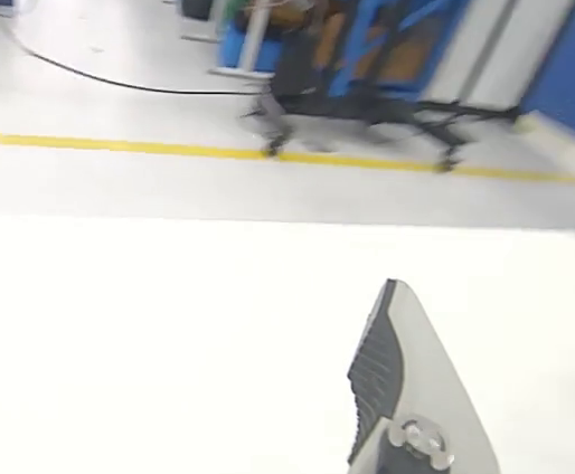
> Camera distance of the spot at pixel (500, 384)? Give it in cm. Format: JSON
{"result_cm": 53}
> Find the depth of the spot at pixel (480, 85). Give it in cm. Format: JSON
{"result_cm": 345}
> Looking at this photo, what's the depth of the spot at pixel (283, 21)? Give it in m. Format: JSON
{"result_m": 3.11}
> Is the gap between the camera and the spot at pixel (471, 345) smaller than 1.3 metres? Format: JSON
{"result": true}
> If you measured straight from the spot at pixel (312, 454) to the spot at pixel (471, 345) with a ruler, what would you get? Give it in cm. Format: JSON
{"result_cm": 23}
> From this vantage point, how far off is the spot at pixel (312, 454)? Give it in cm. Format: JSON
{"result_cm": 39}
